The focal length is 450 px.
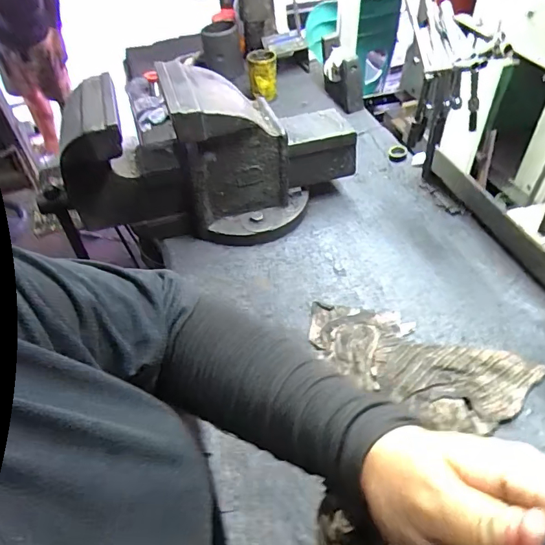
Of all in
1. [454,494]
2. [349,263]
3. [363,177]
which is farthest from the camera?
[363,177]

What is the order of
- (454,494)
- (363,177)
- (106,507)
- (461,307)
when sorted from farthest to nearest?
(363,177)
(461,307)
(106,507)
(454,494)

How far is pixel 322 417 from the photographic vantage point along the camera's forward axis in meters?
0.254

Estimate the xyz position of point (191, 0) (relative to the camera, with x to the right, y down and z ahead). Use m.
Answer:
(-0.310, -1.037, 1.720)

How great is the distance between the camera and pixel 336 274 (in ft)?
2.615

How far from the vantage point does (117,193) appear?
0.797m

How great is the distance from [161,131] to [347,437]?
1171 mm

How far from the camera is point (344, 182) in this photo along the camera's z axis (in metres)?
0.978

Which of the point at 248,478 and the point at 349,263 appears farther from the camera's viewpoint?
the point at 349,263

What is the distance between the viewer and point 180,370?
31.1 centimetres

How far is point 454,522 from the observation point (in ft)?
0.544

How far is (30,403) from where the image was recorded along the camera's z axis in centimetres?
21.9

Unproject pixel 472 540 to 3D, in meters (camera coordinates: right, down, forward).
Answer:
(0.072, 0.096, 0.161)

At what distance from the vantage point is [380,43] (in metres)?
1.882

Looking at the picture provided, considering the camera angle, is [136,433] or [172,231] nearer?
[136,433]

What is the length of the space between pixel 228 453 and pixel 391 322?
1.023 feet

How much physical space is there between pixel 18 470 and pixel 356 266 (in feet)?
2.206

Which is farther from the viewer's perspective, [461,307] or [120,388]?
[461,307]

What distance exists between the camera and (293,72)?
4.621 ft

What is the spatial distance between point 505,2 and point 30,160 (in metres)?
2.292

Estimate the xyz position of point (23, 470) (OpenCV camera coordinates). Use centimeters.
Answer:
(-11.3, 9.0, 20.4)

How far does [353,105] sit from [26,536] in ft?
3.831

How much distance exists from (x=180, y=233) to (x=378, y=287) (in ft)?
1.248
